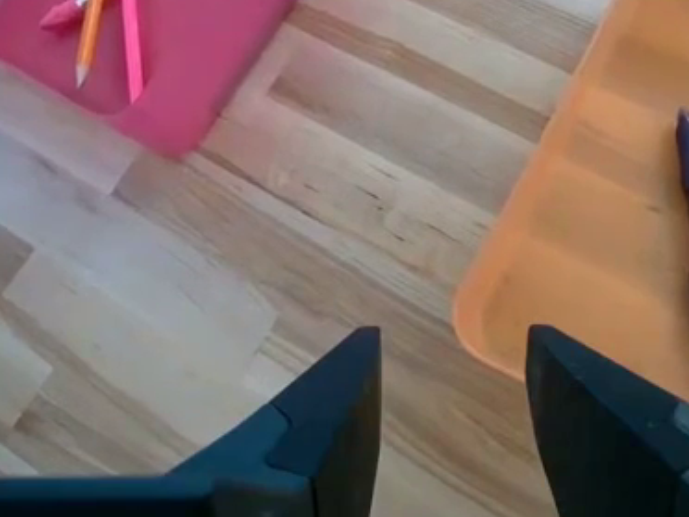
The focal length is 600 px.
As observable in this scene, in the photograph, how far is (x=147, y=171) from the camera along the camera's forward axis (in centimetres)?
33.8

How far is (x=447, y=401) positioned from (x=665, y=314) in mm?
111

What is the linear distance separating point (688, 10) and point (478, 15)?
0.364 feet

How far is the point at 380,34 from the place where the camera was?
33.2 centimetres

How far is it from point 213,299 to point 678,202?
23.7 cm

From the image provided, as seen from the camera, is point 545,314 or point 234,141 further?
point 234,141

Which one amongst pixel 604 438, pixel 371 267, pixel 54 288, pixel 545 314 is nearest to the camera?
pixel 604 438

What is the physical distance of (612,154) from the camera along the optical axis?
0.292m

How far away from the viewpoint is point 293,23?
343mm

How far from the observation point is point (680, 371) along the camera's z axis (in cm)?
26.4

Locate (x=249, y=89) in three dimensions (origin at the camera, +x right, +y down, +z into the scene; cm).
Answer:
(-5.2, -9.4, 33.9)

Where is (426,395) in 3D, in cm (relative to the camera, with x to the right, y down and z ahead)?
(4.0, 6.5, 28.4)

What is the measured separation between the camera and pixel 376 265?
0.303 metres

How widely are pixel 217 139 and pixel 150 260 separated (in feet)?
0.241

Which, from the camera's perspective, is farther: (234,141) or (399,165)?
(234,141)

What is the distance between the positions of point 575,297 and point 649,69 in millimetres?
128

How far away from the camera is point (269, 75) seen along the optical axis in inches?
13.33

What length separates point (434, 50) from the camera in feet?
1.062

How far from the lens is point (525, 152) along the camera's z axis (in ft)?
0.989

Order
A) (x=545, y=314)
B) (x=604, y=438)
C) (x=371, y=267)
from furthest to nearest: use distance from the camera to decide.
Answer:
(x=371, y=267), (x=545, y=314), (x=604, y=438)

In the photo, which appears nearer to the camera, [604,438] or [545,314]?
[604,438]

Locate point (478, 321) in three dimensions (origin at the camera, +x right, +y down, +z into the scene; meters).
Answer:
(0.065, 0.030, 0.287)

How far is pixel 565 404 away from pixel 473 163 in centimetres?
23.5
